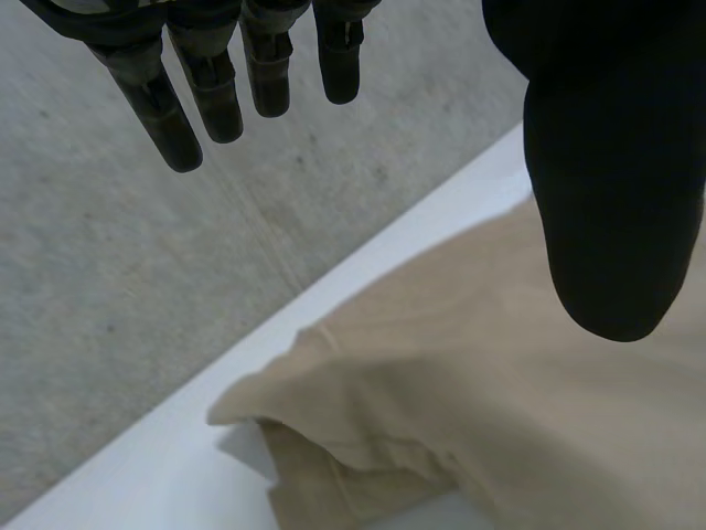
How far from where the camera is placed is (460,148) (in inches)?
30.42

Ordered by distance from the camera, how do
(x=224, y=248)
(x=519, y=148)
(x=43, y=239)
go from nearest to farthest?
(x=43, y=239)
(x=224, y=248)
(x=519, y=148)

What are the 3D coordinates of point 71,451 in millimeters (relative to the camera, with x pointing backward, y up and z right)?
(-440, -187, -291)

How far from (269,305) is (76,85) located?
32.3 centimetres

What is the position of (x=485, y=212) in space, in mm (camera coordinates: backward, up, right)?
(-485, 63, 148)

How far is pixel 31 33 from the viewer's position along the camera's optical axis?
17.08 inches

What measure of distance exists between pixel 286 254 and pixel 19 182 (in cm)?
29.4

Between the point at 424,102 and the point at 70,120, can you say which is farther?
the point at 424,102

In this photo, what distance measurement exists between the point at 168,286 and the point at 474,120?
60.6 cm

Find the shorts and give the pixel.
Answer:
(496, 377)

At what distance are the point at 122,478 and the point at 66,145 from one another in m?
0.334

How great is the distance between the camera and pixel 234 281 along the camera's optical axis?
0.541 m

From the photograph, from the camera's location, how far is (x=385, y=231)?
2.154ft

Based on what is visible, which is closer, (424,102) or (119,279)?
(119,279)

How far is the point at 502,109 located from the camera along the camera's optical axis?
33.11 inches

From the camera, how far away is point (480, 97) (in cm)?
80.7

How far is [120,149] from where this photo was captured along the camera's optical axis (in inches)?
18.68

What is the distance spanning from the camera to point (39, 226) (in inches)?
17.00
